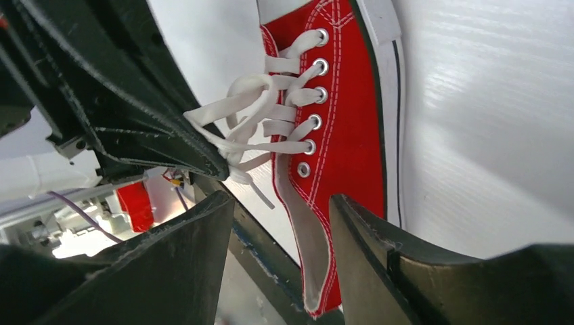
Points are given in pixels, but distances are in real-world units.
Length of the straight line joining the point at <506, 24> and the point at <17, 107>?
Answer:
roughly 31.1 cm
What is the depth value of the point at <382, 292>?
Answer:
roughly 7.1 cm
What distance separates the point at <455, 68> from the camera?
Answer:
roughly 15.5 cm
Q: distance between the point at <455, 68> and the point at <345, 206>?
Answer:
roughly 10.2 cm
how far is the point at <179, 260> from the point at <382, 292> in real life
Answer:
roughly 5.3 cm
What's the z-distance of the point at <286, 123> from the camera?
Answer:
roughly 18.7 cm
